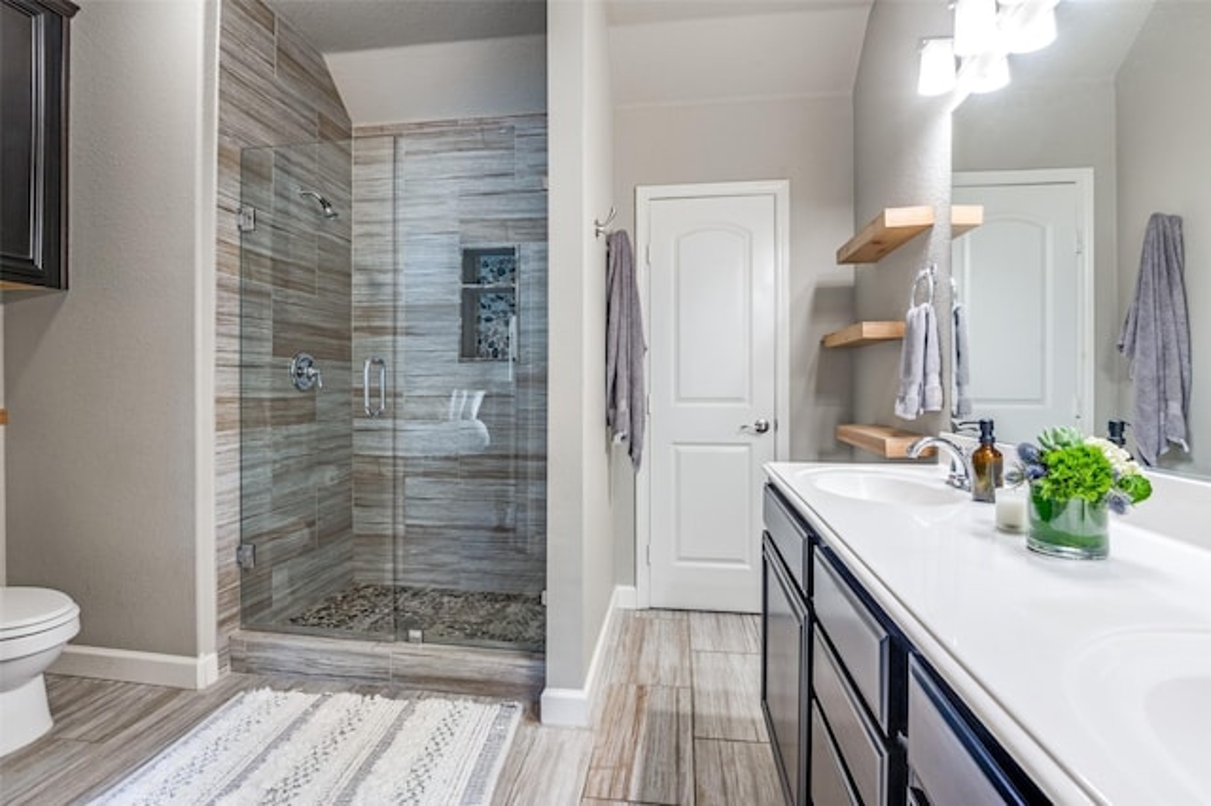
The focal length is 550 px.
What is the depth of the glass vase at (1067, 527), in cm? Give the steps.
Edges: (1027, 523), (1110, 523)
Real size ≈ 13.8 cm
Size in the image = 1110 - 1027 = 83 px
Depth = focal length * real size / size in the image = 550 * 13.8 / 83 = 91.4 cm
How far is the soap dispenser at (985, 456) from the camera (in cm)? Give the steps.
Edges: (988, 419), (988, 502)
Real size ≈ 20.0 cm
Size in the image = 502 - 419 = 83 px
Depth = focal length * real size / size in the image = 550 * 20.0 / 83 = 132.5 cm
